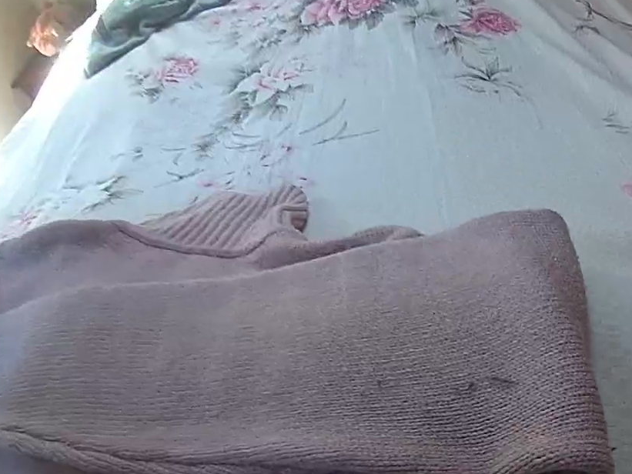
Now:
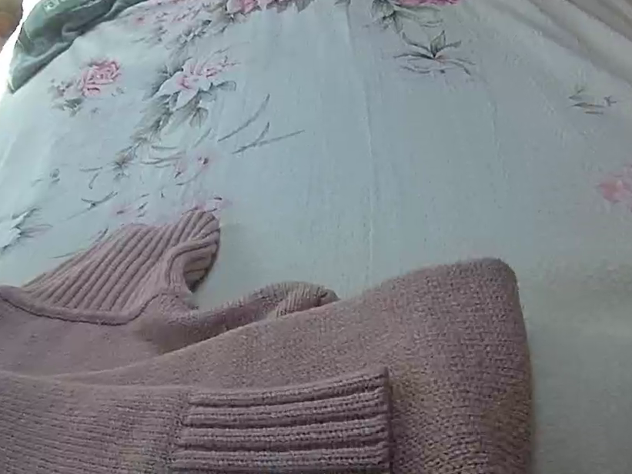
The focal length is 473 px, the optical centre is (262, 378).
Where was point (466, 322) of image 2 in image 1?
[537, 241]
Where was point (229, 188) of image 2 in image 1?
[312, 171]
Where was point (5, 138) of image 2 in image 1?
[82, 117]
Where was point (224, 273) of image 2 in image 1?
[314, 236]
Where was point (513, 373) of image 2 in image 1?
[571, 275]
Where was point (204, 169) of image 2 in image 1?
[287, 155]
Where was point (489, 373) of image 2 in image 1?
[556, 270]
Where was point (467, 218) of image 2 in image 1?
[519, 205]
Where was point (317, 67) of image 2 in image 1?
[387, 79]
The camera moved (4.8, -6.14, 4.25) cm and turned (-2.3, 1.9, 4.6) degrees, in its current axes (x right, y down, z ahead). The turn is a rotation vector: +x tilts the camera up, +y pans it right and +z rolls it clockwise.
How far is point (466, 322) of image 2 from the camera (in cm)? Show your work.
In image 1: (537, 241)
Lens distortion: too large to triangulate
Estimated depth ≈ 14.2 cm
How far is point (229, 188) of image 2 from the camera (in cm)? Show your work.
In image 1: (312, 171)
Lens distortion: too large to triangulate
Estimated depth ≈ 39.3 cm
